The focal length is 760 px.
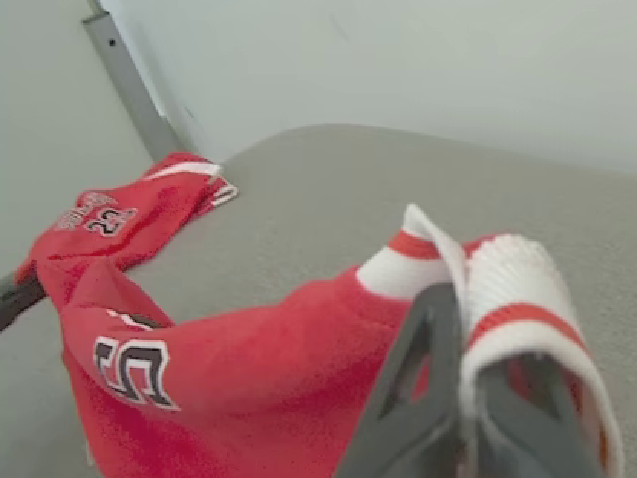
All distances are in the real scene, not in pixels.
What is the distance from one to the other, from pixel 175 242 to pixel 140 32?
0.798 metres

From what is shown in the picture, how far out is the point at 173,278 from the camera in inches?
23.34

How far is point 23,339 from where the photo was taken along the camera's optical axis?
0.603 m

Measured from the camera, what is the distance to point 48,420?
0.517 m

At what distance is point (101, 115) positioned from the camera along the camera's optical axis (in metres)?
1.226

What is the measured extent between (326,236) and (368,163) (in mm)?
114

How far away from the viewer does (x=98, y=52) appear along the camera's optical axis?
120.2 centimetres

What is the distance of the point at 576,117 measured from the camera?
0.719 metres

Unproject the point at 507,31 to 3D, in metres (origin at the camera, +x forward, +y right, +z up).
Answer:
(0.733, 0.186, 0.209)

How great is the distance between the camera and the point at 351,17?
35.89 inches

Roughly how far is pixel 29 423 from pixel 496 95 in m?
0.527

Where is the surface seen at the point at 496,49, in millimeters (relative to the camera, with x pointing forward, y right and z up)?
(757, 181, 196)

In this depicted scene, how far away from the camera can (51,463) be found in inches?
18.91

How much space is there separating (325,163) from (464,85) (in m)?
0.227

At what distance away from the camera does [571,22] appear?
666 millimetres

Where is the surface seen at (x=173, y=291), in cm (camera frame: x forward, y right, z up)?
(57.2, -9.9, -3.7)

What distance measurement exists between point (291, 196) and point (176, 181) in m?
0.095
